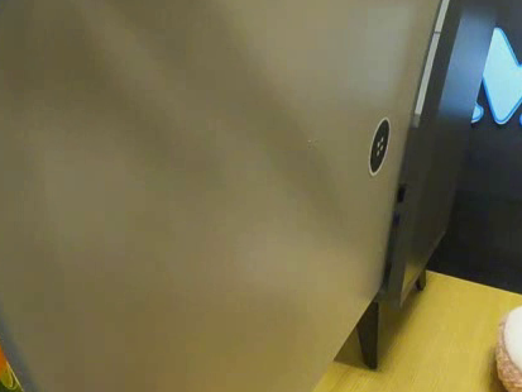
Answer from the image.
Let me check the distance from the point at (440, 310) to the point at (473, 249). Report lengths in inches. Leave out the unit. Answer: 10
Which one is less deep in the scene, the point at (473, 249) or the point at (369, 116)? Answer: point at (369, 116)
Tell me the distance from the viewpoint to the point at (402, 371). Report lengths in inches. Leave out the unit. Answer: 16
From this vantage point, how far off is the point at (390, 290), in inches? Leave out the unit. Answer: 15
